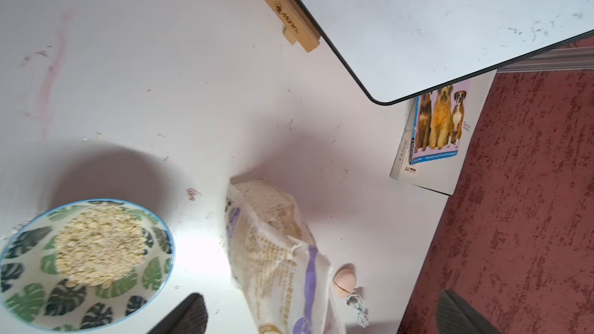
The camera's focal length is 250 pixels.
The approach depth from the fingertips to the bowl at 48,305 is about 86 mm.
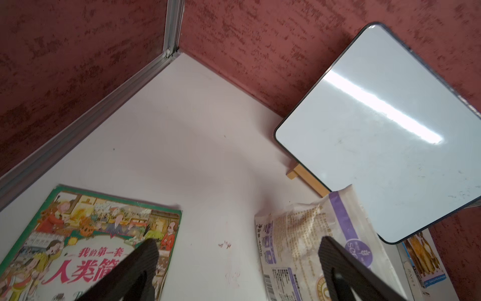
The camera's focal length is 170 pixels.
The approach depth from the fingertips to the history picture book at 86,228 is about 107 mm.
